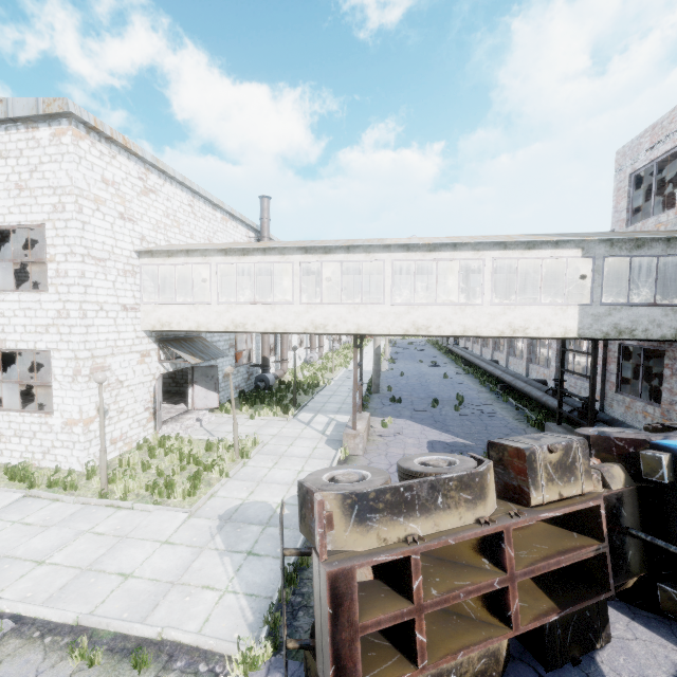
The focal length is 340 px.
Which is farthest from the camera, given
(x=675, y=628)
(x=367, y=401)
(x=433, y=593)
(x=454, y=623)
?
(x=367, y=401)

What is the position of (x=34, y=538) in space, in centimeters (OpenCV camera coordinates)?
(-684, 451, 762)

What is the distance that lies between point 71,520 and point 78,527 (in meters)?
0.45

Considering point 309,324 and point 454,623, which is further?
point 309,324

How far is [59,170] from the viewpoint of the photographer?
34.2 ft

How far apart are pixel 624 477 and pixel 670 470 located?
625mm

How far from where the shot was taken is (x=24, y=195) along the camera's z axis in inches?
421

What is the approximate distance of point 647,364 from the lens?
48.4 ft

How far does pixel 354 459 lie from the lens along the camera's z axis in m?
12.1

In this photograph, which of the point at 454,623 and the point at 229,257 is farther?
the point at 229,257

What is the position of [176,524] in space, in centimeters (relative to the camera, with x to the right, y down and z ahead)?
(-391, 447, 815)

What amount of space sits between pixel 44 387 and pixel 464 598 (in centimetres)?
2617

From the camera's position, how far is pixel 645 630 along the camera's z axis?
5539mm

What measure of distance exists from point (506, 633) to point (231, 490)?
762 cm

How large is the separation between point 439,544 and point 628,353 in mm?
15743

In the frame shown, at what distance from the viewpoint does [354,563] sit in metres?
3.86

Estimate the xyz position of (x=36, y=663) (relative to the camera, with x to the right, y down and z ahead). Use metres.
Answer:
(-4.39, 4.73, 4.92)

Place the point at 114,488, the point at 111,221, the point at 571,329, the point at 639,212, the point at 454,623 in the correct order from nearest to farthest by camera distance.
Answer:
the point at 454,623, the point at 114,488, the point at 571,329, the point at 111,221, the point at 639,212

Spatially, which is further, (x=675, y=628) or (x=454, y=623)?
(x=675, y=628)

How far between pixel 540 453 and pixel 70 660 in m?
7.45

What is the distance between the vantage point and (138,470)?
11.1 meters

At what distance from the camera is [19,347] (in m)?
11.1

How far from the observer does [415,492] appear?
14.6 feet
